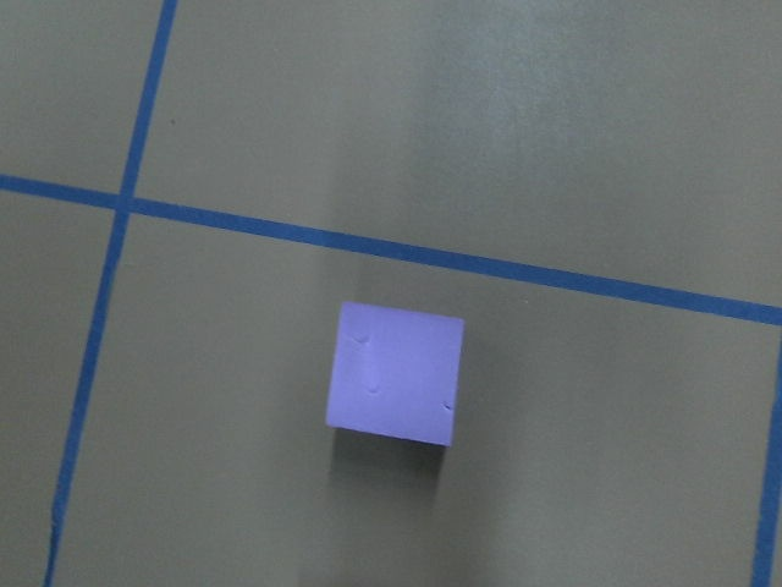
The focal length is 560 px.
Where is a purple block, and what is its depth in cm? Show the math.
Location: (395, 373)
Opposite edges: (387, 435), (405, 311)
Apparent size = √((405 − 387)² + (435 − 311)²) = 125 px
Real size ≈ 6.2 cm
Distance from the camera = focal length × real size / apparent size = 560 × 6.2 / 125 = 27.8 cm
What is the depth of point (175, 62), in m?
0.38
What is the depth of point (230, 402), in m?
0.35
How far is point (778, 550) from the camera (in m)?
0.30
